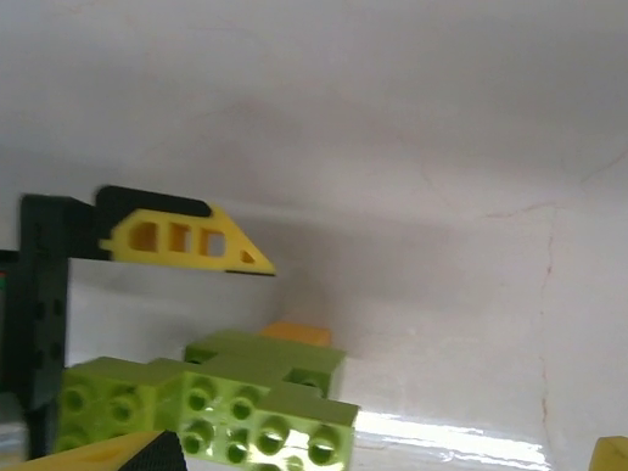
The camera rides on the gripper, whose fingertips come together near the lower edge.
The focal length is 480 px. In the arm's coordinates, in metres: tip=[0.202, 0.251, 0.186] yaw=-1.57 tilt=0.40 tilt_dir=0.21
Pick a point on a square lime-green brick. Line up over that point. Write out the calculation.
Square lime-green brick: pixel (301, 446)
Where the gripper would land: (411, 323)
Offset right in the image ~ -0.031 m
Offset up in the image ~ -0.021 m
Image right, in the arm's axes = (cos(yaw), sin(yaw)) = (cos(-1.57), sin(-1.57)) = (0.001, -1.000)
Image up, in the arm's axes = (-sin(yaw), cos(yaw)) = (1.000, 0.001)
Move = offset right * image right + offset up * image up = -0.031 * (0.001, -1.000) + (-0.021) * (1.000, 0.001) = (-0.021, 0.031) m
Target = tip + move = (0.202, 0.251) + (-0.021, 0.031) = (0.181, 0.282) m
Length of the move = sqrt((-0.021)**2 + 0.031**2) = 0.037 m
Lined up to begin with (within 0.02 m)? 0.037 >= 0.02, so no
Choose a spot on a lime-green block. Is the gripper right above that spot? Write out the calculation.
Lime-green block: pixel (111, 397)
Where the gripper would land: (411, 323)
Offset right in the image ~ -0.093 m
Offset up in the image ~ -0.007 m
Image right, in the arm's axes = (cos(yaw), sin(yaw)) = (cos(-1.57), sin(-1.57)) = (0.001, -1.000)
Image up, in the arm's axes = (-sin(yaw), cos(yaw)) = (1.000, 0.001)
Move = offset right * image right + offset up * image up = -0.093 * (0.001, -1.000) + (-0.007) * (1.000, 0.001) = (-0.007, 0.093) m
Target = tip + move = (0.202, 0.251) + (-0.007, 0.093) = (0.195, 0.344) m
Length of the move = sqrt((-0.007)**2 + 0.093**2) = 0.093 m
Lined up (within 0.02 m)? 0.093 >= 0.02, so no
